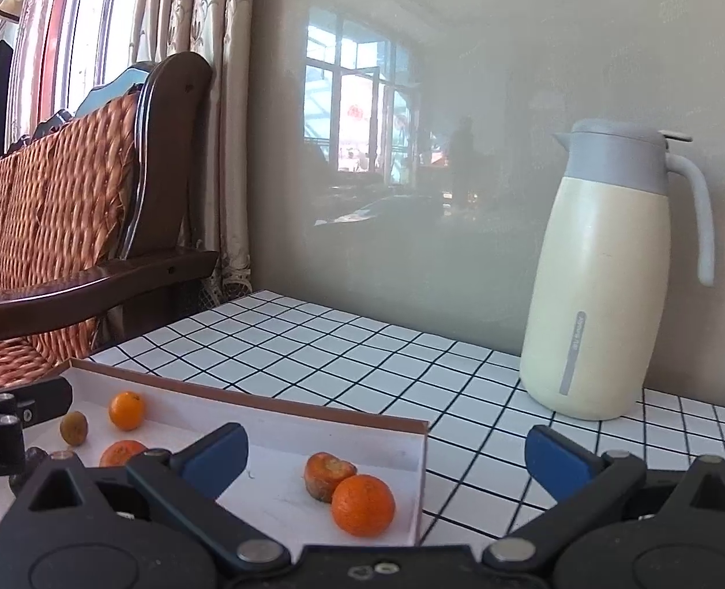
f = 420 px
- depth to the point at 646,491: 6.9 centimeters
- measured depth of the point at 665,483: 6.8 centimeters
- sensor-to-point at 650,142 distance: 28.6 centimeters
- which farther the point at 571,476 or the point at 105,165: The point at 105,165
